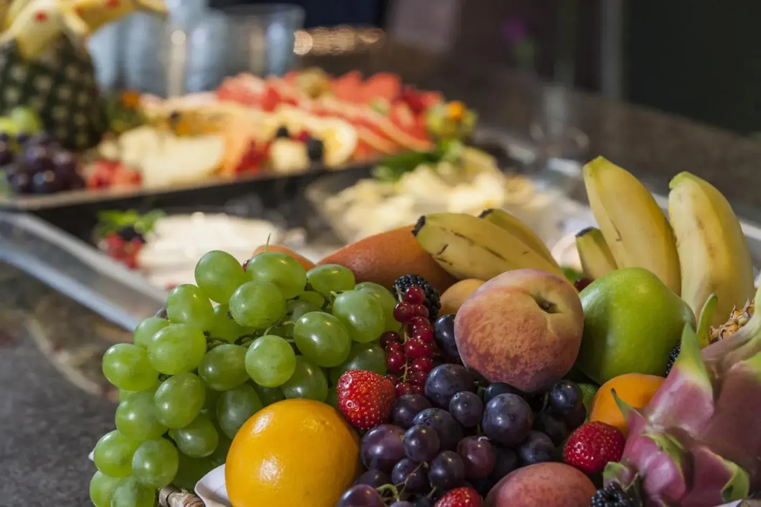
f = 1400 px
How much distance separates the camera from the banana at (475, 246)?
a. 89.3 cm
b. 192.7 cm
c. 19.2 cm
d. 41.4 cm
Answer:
a
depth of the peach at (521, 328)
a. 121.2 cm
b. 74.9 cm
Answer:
b
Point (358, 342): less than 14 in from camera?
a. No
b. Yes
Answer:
a
